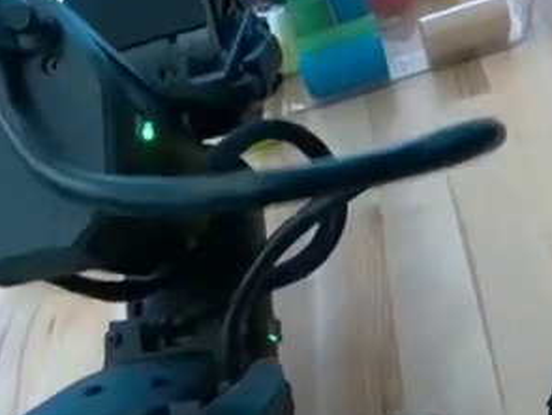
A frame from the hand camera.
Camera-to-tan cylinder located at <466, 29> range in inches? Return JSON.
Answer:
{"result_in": 17.0}
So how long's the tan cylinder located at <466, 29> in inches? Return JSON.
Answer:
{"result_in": 2.4}
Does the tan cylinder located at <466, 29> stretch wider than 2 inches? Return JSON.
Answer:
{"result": false}
